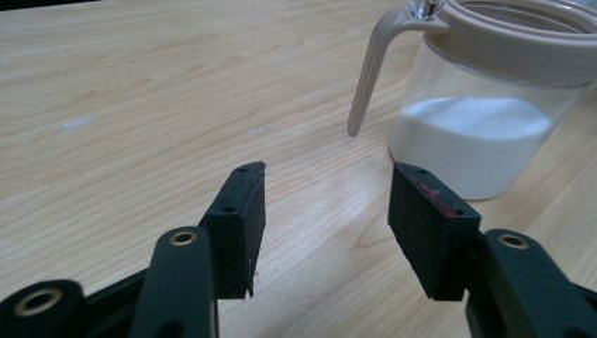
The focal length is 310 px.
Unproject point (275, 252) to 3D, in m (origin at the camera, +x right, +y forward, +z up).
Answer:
(-0.011, 0.148, -0.040)

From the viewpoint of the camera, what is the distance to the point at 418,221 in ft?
0.274

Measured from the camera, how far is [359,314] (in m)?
0.129

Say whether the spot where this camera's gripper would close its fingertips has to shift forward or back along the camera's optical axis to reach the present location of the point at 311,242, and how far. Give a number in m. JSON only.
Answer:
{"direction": "forward", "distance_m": 0.040}

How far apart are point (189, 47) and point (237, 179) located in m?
0.270

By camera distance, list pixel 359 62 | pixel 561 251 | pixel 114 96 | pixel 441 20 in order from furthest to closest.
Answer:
pixel 359 62 → pixel 114 96 → pixel 561 251 → pixel 441 20

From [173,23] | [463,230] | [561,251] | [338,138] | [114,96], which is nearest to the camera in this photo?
[463,230]

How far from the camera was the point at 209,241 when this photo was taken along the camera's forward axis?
2.70 inches

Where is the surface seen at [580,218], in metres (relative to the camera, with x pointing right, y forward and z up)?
(0.162, 0.174, -0.028)

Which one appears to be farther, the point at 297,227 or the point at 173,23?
the point at 173,23

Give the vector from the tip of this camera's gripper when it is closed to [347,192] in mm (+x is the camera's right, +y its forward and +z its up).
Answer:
(19, 65, -6)

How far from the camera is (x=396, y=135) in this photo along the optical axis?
7.62 inches

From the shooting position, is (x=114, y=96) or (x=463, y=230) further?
(x=114, y=96)

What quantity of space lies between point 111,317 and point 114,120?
0.192m

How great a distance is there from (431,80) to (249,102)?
0.452 feet

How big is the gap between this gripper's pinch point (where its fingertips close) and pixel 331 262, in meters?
0.049

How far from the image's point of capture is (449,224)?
0.070m

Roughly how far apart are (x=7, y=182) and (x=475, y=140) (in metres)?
0.252

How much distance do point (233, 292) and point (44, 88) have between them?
265 millimetres

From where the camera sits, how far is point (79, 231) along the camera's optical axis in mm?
150

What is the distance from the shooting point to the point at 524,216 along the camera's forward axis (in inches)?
6.81

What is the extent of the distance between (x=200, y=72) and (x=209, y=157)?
0.377ft

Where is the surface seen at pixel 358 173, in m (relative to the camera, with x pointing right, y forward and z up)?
(0.037, 0.190, -0.003)

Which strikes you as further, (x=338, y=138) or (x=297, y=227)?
(x=338, y=138)

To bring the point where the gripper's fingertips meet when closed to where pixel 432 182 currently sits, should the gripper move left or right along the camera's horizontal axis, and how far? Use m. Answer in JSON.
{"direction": "right", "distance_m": 0.029}

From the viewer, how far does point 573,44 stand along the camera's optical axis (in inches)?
4.52

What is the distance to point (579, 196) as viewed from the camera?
187 mm
